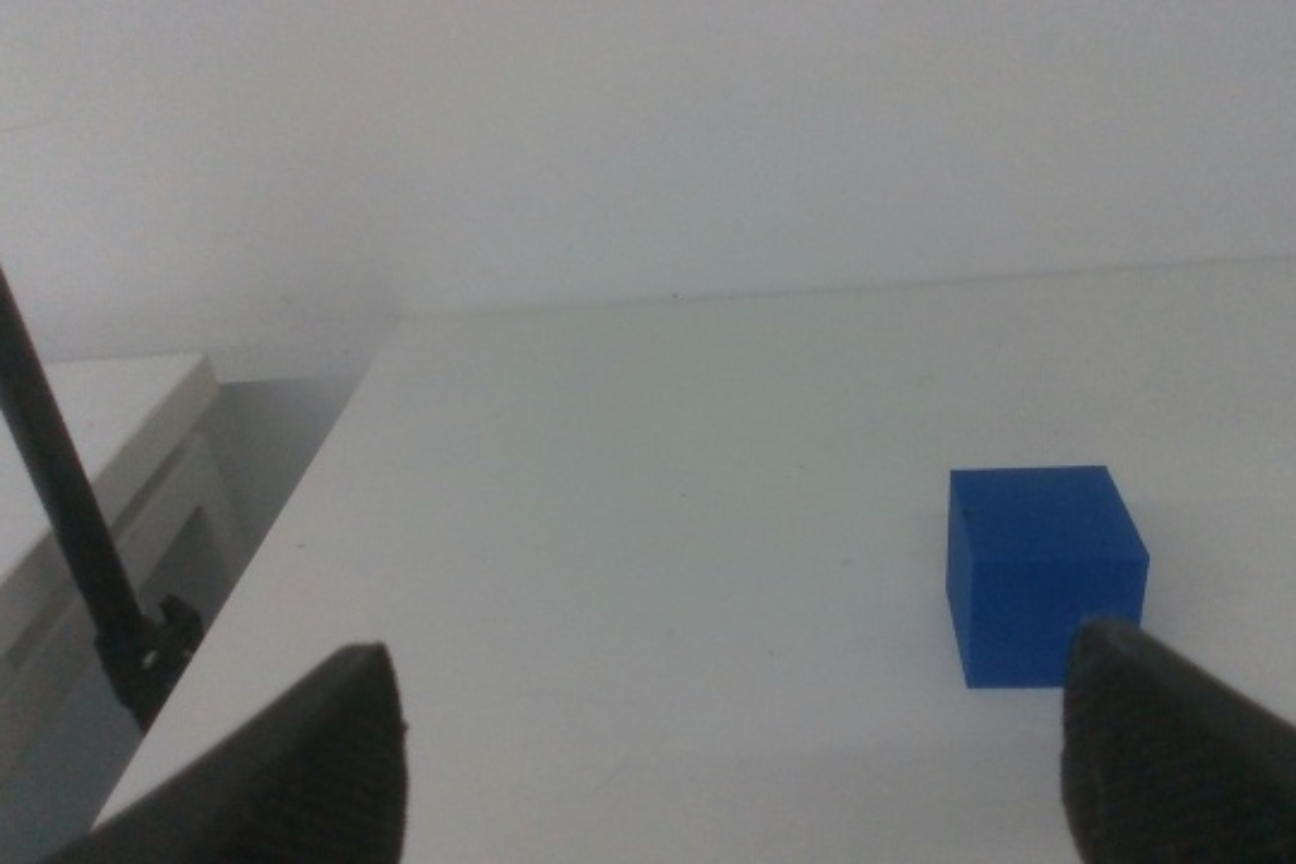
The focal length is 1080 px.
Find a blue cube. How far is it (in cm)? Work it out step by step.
Location: (1045, 572)
Opposite edges: (1047, 469), (1047, 687)
Apparent size = 687 - 469 = 218 px
Actual size: about 6.7 cm
Depth = focal length * actual size / apparent size = 1080 * 6.7 / 218 = 33.2 cm
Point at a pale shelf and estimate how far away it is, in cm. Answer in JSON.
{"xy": [142, 402], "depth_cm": 56.7}
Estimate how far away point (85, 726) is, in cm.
49.0
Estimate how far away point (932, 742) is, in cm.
32.3
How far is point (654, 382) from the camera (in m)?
0.545
